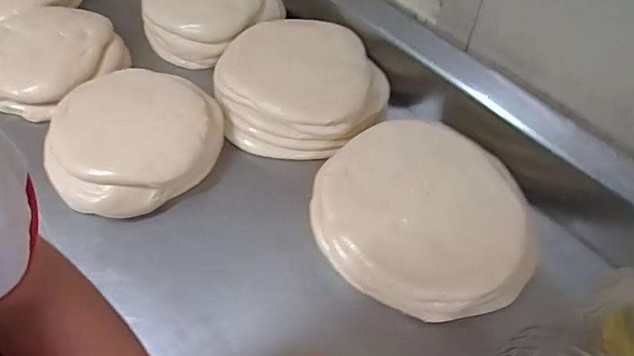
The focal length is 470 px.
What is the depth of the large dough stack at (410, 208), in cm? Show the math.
Edges: (310, 223), (533, 223)
Real size: about 32.3 cm
Apparent size = 533 - 310 = 223 px
Distance from the camera = focal length * real size / apparent size = 470 * 32.3 / 223 = 68.1 cm
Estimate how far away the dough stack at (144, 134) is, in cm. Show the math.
Edges: (44, 142), (224, 142)
Real size: about 30.5 cm
Apparent size = 224 - 44 = 180 px
Distance from the camera = focal length * real size / apparent size = 470 * 30.5 / 180 = 79.6 cm
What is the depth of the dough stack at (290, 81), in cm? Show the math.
Edges: (213, 88), (389, 88)
Real size: about 31.8 cm
Apparent size = 389 - 213 = 176 px
Distance from the camera = focal length * real size / apparent size = 470 * 31.8 / 176 = 84.9 cm
